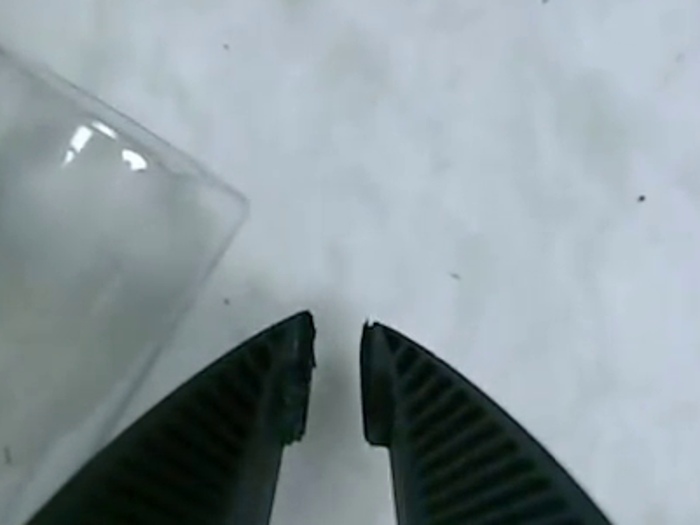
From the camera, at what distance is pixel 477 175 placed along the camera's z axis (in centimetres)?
16.3

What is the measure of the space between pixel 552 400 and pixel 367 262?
4.9 centimetres

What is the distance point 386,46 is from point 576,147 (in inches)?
1.78

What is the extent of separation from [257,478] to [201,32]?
3.64 inches

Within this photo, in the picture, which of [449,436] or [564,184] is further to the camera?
[564,184]

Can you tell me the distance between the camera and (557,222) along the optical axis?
16.5 centimetres

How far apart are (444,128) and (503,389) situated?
0.056m

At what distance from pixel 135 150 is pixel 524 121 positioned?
0.260 feet

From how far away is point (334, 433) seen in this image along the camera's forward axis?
0.160 meters

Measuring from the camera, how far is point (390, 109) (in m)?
0.161

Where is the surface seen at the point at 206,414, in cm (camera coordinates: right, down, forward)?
(-2.0, 2.1, 11.0)

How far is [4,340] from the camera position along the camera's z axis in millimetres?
155

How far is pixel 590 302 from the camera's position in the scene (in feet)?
0.542

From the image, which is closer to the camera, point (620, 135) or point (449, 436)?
point (449, 436)

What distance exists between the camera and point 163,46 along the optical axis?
0.157 meters

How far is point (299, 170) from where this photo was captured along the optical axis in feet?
0.524

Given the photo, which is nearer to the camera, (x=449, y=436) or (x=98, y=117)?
(x=449, y=436)

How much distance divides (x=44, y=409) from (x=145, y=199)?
4.5cm

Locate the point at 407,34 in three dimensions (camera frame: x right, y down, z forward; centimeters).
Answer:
(1.2, -4.7, 16.1)

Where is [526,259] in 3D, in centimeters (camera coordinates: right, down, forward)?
(3.7, -0.1, 16.4)

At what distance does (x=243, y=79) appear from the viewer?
158 millimetres
